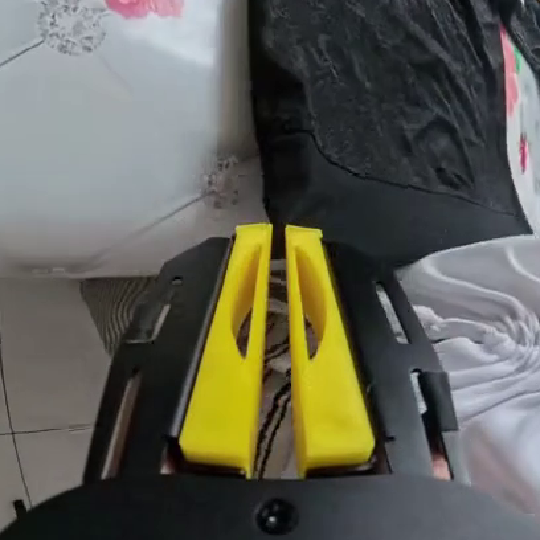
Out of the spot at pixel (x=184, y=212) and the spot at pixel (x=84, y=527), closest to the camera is the spot at pixel (x=84, y=527).
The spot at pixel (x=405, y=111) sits 29.7 centimeters from the camera.
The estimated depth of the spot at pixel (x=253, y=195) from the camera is 20.9 centimeters.
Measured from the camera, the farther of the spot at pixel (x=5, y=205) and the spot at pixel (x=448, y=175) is the spot at pixel (x=448, y=175).
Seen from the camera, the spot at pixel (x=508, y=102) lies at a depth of 50.4 centimeters.
